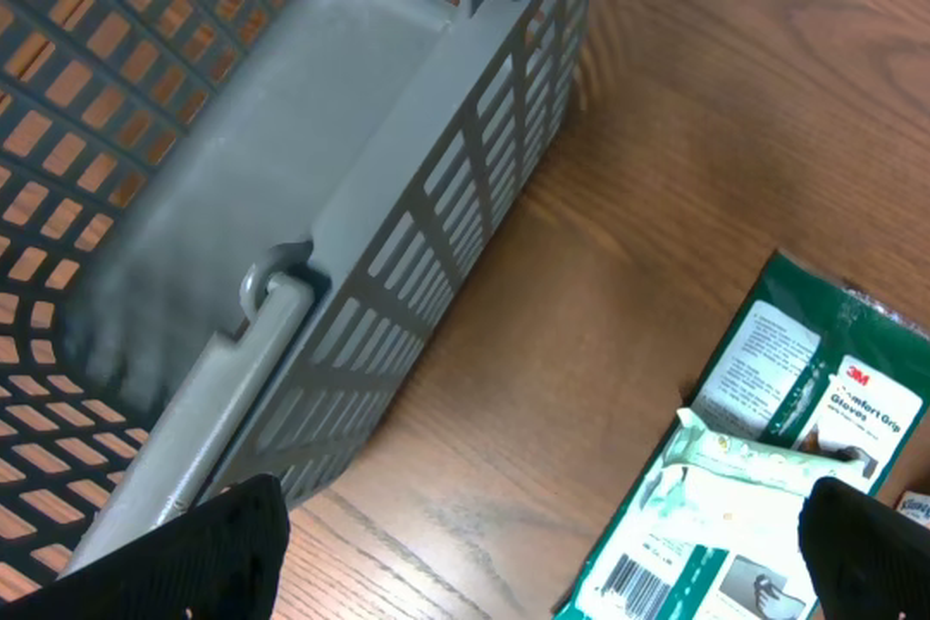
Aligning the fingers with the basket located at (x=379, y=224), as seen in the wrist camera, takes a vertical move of 0.030 m up.
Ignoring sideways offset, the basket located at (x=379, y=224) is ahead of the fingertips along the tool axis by 0.064 m.
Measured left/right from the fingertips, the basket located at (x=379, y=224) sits 0.039 m to the left.
